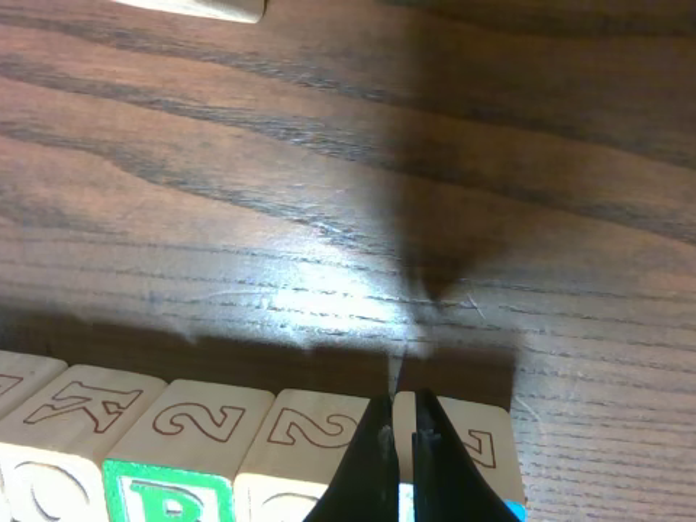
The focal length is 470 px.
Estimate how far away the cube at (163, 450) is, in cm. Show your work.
Actual span ≈ 3.0 cm
Edges: (112, 450), (247, 450)
Apparent span = 247 - 112 = 135 px
Depth = focal length · actual span / apparent span = 470 · 3.0 / 135 = 10.4 cm
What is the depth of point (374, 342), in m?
0.119
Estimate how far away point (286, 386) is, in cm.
12.7
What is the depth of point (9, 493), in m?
0.109
